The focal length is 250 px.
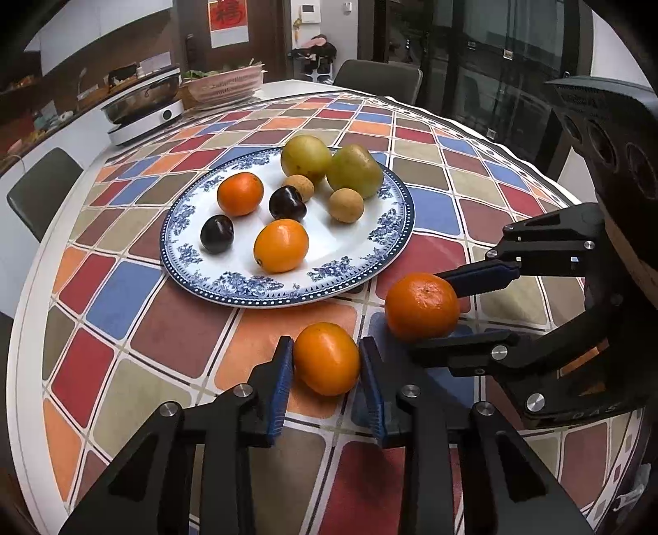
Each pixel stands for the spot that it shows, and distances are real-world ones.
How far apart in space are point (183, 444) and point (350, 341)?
8.1cm

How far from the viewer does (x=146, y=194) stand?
25.1cm

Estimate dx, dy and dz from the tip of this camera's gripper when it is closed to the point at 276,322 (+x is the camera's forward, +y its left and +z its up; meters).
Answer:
(0.013, 0.029, 0.010)

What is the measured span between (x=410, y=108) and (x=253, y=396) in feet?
2.17

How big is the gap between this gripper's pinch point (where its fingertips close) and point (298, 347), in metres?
0.03

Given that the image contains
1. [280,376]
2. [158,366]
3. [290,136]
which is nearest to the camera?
[280,376]

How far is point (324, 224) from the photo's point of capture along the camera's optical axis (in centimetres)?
19.2

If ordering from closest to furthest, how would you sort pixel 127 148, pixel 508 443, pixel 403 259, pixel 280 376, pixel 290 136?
pixel 508 443
pixel 280 376
pixel 403 259
pixel 290 136
pixel 127 148

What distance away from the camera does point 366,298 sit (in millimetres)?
153

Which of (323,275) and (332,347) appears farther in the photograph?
(323,275)

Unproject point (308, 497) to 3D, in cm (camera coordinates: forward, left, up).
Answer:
(8.4, 0.8, -10.0)

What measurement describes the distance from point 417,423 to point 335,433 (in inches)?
2.30

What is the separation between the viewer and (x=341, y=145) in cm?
30.1

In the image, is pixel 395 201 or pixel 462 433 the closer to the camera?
pixel 462 433

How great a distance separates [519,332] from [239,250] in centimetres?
20.6

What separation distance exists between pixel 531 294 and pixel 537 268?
0.07 m

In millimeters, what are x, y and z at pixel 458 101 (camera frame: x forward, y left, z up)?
(1020, -752, 1012)

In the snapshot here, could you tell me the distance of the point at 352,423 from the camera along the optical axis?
10.8cm

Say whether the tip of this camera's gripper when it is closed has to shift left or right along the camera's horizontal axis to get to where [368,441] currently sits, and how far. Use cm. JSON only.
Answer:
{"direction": "right", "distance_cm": 2.0}

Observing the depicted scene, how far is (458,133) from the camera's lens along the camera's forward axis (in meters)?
0.39

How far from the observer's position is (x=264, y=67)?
162.4 centimetres

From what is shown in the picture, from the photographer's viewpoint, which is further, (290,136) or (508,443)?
(290,136)

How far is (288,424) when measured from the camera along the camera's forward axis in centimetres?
10.8

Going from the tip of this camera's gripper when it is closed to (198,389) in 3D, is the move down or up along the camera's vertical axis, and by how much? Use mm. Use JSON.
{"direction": "down", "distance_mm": 25}

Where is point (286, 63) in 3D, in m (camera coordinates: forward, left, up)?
(1.584, 0.349, 1.886)

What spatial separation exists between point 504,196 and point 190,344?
34.8cm

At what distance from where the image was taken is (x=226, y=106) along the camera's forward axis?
0.54 metres
